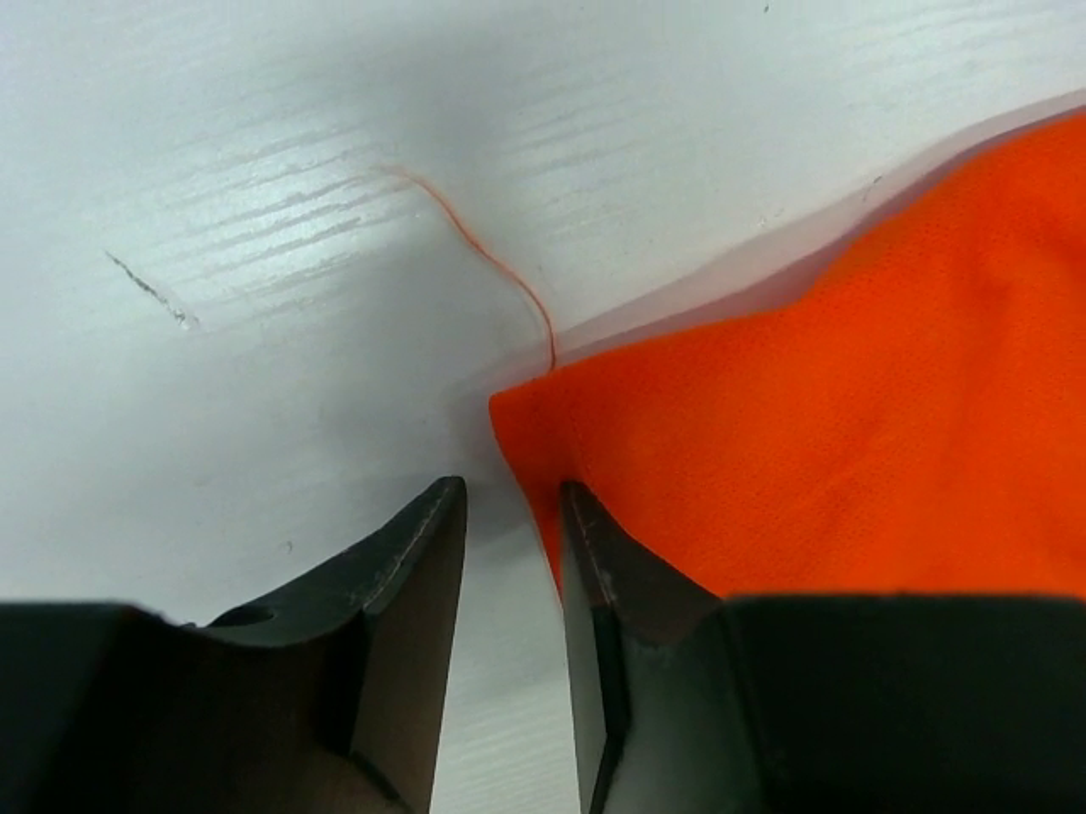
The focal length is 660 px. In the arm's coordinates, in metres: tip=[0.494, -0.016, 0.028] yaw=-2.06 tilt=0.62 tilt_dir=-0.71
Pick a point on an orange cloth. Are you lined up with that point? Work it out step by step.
Orange cloth: pixel (876, 433)
Where the gripper would land if lowered straight down: (519, 479)
Error right in the image: about 0.083 m
Error up in the image: about 0.008 m
Image right, in the arm's axes = (cos(yaw), sin(yaw)) = (cos(-2.06), sin(-2.06)) = (-0.470, -0.883)
Image up, in the arm's axes = (-sin(yaw), cos(yaw)) = (0.883, -0.470)
Move = error right * image right + error up * image up = 0.083 * (-0.470, -0.883) + 0.008 * (0.883, -0.470) = (-0.032, -0.077) m
New position = tip + move = (0.494, -0.016) + (-0.032, -0.077) = (0.462, -0.093) m
Length of the move = sqrt((-0.032)^2 + (-0.077)^2) = 0.083 m
Lined up (within 0.02 m)? 0.083 >= 0.02, so no
